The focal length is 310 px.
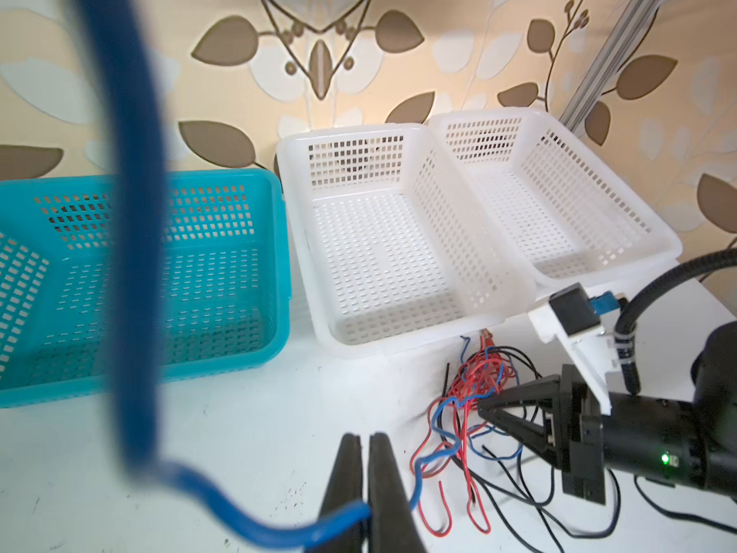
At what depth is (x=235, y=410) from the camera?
356 millimetres

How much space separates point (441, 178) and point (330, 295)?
0.248m

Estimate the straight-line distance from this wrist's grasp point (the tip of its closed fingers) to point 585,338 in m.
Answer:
0.226

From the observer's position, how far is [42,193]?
0.376 m

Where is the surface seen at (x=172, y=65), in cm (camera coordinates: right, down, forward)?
(-24.8, -25.0, 38.7)

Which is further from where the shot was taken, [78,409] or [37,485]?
[78,409]

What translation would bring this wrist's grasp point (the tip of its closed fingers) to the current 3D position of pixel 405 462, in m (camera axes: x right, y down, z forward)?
(0.043, 0.145, 0.252)

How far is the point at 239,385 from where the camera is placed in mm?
370

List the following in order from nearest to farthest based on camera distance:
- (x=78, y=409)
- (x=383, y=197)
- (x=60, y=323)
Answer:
(x=78, y=409)
(x=60, y=323)
(x=383, y=197)

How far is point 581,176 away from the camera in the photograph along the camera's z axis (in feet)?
1.756

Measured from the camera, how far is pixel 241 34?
1.280 feet

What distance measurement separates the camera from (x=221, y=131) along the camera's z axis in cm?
46.9

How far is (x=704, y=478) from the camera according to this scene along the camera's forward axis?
0.209 m

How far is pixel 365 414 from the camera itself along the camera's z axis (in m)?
0.368

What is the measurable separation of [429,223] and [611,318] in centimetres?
31.8

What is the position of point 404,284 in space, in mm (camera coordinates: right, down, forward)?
(55, 12, 466)

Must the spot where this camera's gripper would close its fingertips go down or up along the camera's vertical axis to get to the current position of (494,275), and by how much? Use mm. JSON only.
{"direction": "up", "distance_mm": 52}

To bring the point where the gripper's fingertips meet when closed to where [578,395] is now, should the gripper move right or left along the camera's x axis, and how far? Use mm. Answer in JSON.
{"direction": "right", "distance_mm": 179}

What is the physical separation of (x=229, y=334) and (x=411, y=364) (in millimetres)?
240

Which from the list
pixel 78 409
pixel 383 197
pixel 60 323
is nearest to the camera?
pixel 78 409

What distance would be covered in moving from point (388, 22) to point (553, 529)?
2.058ft

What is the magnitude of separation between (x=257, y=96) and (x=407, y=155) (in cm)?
25.4

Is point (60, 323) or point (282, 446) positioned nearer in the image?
point (282, 446)

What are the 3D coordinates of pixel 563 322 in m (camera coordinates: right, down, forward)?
(0.156, 0.034, 0.248)

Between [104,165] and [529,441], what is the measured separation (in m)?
0.628

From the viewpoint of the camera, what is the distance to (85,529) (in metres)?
0.290
